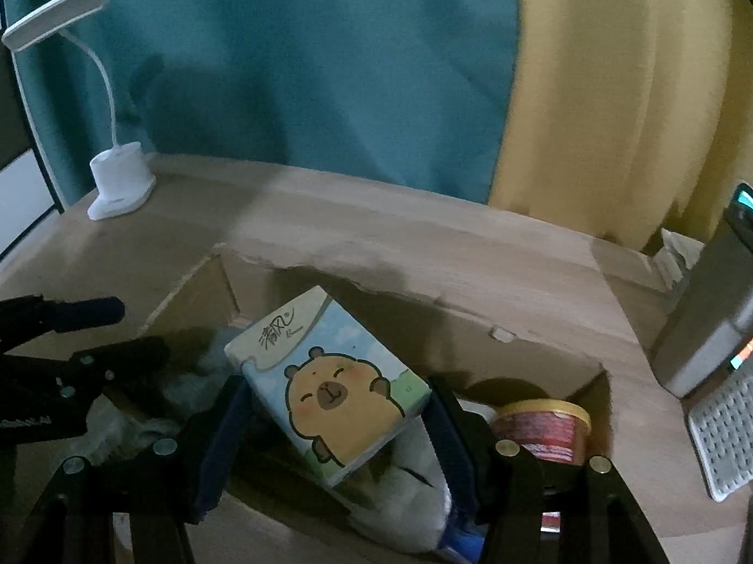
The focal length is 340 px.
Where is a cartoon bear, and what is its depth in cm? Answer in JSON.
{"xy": [341, 406], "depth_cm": 10.2}
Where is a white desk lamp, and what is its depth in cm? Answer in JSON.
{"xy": [125, 181], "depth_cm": 39.6}
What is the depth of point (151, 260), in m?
0.327
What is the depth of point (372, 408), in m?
0.101
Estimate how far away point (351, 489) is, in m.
0.146
